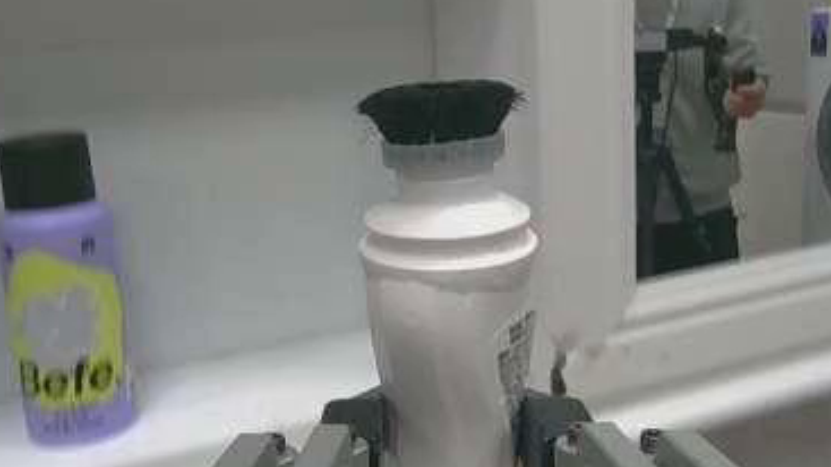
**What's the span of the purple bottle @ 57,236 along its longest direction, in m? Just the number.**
0.119

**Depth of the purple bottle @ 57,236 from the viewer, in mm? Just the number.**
321

